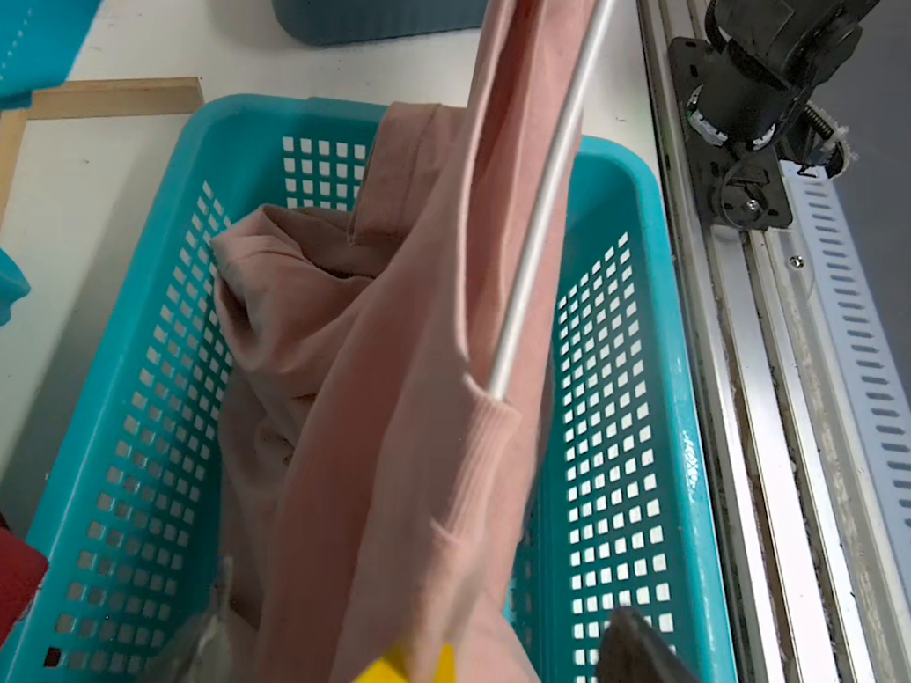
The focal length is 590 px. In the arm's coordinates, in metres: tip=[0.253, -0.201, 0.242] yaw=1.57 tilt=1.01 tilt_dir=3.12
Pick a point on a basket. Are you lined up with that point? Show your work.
Basket: at (619, 542)
Spot straight below the gripper: (405, 670)
Gap right in the picture ≈ 0.100 m
Gap up in the picture ≈ 0.047 m
Picture right, in the arm's axes = (cos(yaw), sin(yaw)) = (cos(1.57), sin(1.57)) = (0.001, 1.000)
Picture up, in the arm's axes = (-sin(yaw), cos(yaw)) = (-1.000, 0.001)
Move = gap right * picture right + gap up * picture up = 0.100 * (0.001, 1.000) + 0.047 * (-1.000, 0.001) = (-0.047, 0.100) m
Goal = tip + move = (0.253, -0.201) + (-0.047, 0.100) = (0.206, -0.101) m
Distance to move = sqrt((-0.047)^2 + 0.100^2) = 0.110 m
Lined up (within 0.02 m)? 0.110 >= 0.02, so no
